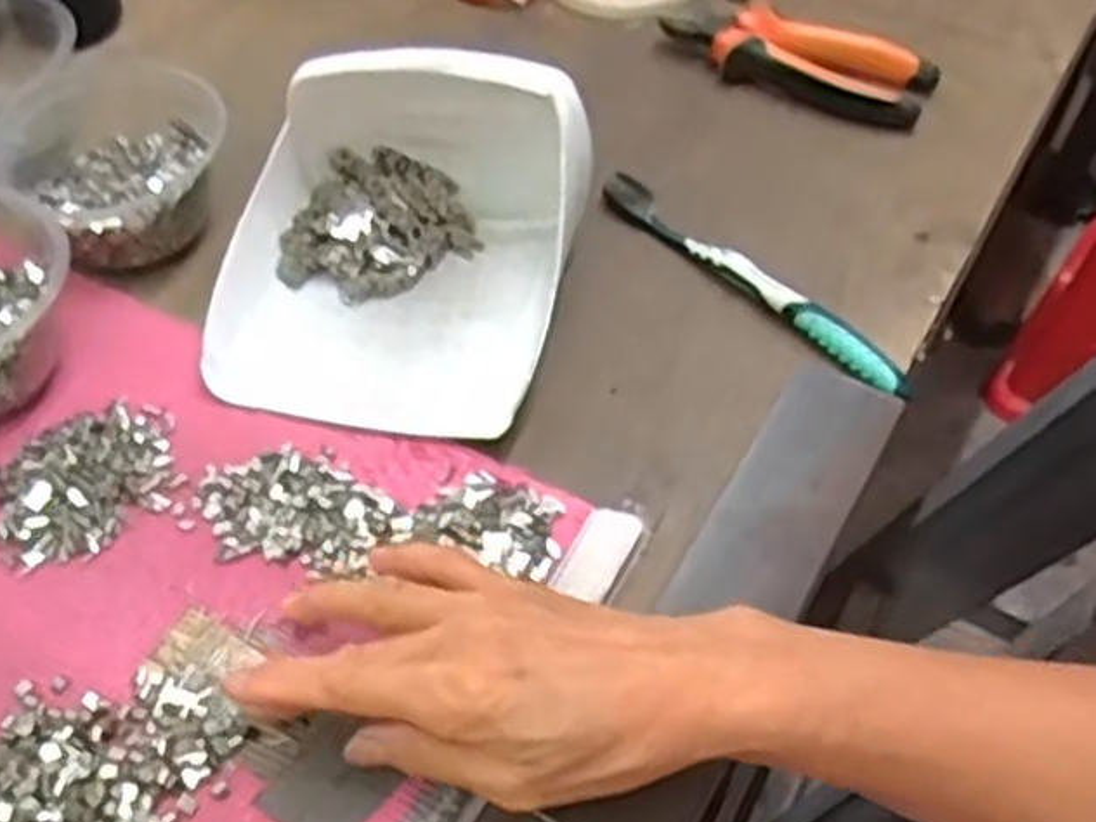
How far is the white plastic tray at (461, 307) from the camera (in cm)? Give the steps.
Edges: (457, 49), (346, 427)
Actual size across the view ≈ 17.8 cm
Size in pixels = √((457 − 346)² + (427 − 49)²) = 394 px
Focal length ≈ 1200 px
Depth = focal length × actual size ÷ size in pixels = 1200 × 17.8 ÷ 394 = 54.2 cm
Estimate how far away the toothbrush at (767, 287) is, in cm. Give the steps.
Edges: (607, 182), (908, 390)
Actual size across the view ≈ 17.5 cm
Size in pixels = √((908 − 607)² + (390 − 182)²) = 366 px
Depth = focal length × actual size ÷ size in pixels = 1200 × 17.5 ÷ 366 = 57.4 cm
